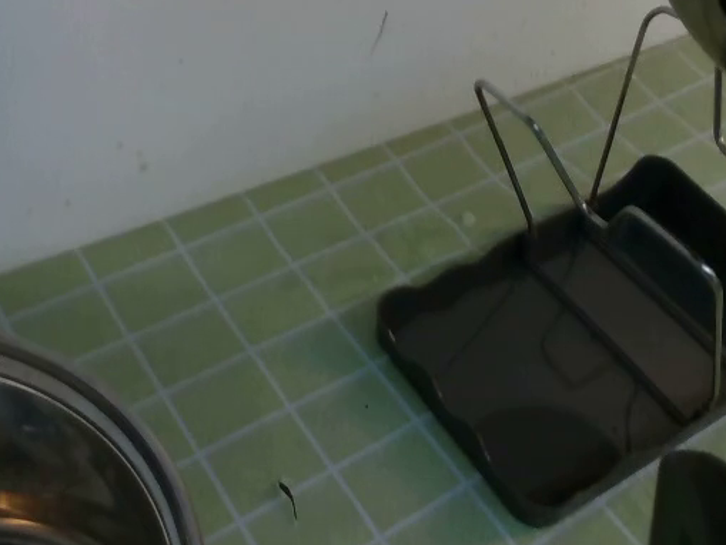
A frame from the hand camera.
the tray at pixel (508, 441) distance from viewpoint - 44 centimetres.
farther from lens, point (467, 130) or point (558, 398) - Point (467, 130).
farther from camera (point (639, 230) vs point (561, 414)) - Point (639, 230).
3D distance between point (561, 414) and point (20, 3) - 33 centimetres.
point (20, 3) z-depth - 40 centimetres.
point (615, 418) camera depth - 45 centimetres.
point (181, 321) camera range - 49 centimetres.
